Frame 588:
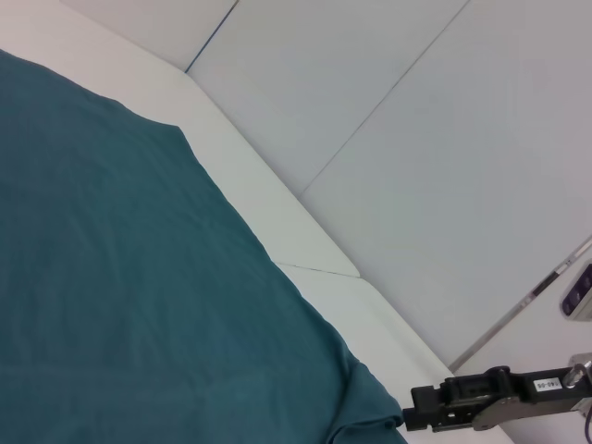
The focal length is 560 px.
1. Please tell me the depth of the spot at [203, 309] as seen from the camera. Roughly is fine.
18 inches
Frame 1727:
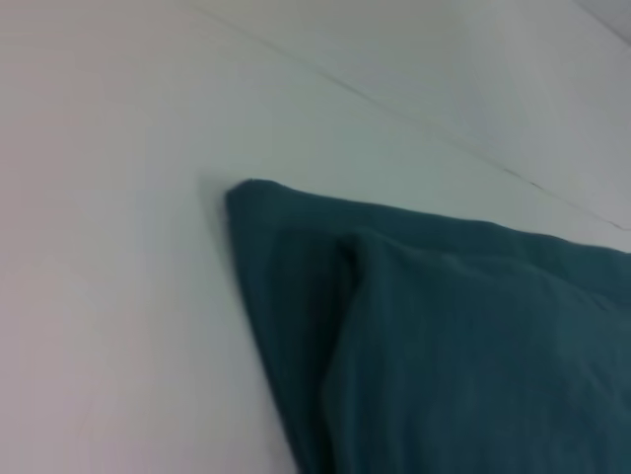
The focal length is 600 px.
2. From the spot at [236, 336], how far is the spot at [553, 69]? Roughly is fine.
22 inches
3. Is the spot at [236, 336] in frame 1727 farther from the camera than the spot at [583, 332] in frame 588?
No
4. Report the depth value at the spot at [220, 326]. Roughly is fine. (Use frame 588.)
18 inches
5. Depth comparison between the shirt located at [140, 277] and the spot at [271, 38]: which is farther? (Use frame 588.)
The spot at [271, 38]
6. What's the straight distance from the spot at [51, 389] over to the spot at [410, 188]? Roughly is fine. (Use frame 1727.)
9 inches
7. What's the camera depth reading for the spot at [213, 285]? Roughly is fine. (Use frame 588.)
20 inches
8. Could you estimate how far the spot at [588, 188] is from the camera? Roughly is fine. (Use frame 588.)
29 inches
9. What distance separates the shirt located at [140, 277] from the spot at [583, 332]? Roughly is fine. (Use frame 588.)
23 inches
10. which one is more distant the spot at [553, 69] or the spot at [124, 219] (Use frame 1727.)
The spot at [553, 69]
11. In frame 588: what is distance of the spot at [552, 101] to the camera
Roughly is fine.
30 inches
